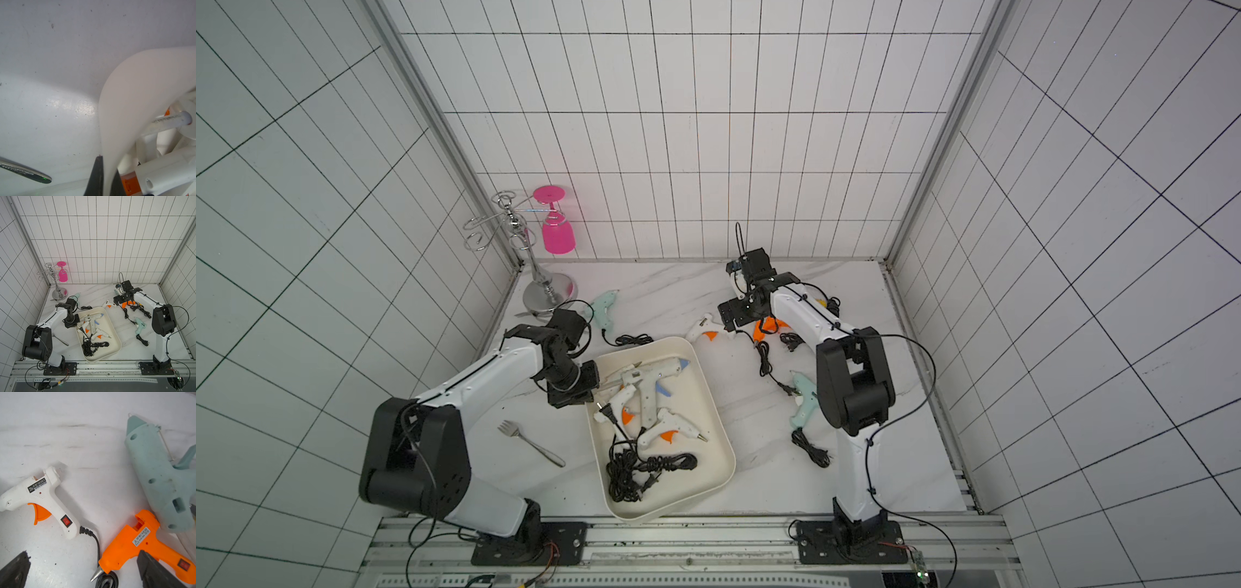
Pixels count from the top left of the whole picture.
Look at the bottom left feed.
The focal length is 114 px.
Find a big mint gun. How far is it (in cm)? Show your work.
Position in the image: (163, 479)
Endpoints: (159, 520), (192, 445)
Apparent span = √((192 − 159)² + (520 − 445)²) = 82 px
Real span ≈ 10.8 cm
Distance = focal length × real span / apparent span = 114 × 10.8 / 82 = 15.0 cm
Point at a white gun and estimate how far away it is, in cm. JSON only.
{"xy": [41, 497], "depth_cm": 16.6}
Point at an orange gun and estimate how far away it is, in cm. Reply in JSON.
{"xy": [128, 546], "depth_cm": 15.6}
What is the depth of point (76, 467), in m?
0.19
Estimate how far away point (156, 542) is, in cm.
15.5
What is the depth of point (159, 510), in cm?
14.8
